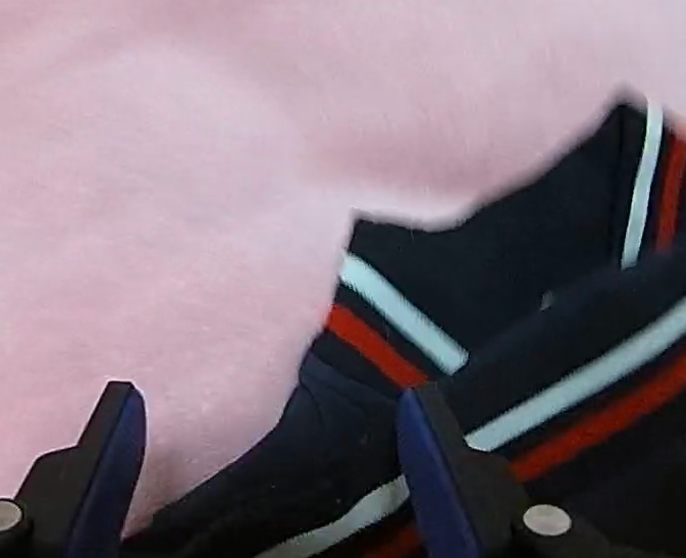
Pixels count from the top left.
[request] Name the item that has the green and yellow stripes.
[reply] The stripes are not green and yellow; they are white and red, on a dark garment.
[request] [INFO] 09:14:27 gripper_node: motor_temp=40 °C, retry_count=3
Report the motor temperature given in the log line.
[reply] 40 °C
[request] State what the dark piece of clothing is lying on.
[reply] It is lying on a soft pink fabric surface.
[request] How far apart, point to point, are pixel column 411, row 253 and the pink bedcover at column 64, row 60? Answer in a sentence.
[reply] The real-world distance between pixel column 411, row 253 and the pink bedcover at column 64, row 60 is approximately 0.177 meters.
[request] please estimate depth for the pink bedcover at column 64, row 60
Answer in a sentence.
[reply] The camera sees the pink bedcover at column 64, row 60 at a depth of 0.254 meters.
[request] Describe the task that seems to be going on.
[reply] The gripper seems to be reaching for a garment, perhaps to pick it up or fold it.
